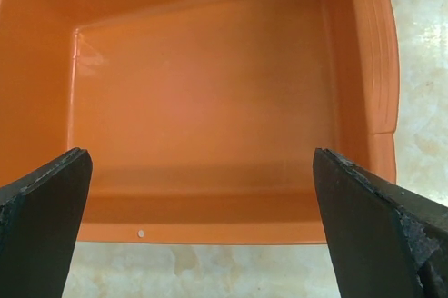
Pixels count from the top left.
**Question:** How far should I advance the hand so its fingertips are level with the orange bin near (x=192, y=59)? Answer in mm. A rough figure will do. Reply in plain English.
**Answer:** About 244mm.

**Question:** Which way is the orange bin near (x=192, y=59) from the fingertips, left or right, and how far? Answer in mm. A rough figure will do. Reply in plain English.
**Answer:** Estimate: 9mm left.

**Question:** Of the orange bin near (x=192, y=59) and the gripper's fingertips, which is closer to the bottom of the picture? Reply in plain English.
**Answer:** The gripper's fingertips are nearer the bottom of the picture than the orange bin near (x=192, y=59).

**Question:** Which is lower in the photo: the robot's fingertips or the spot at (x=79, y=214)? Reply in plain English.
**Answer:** In the photo, the spot at (x=79, y=214) appears lower than the robot's fingertips.

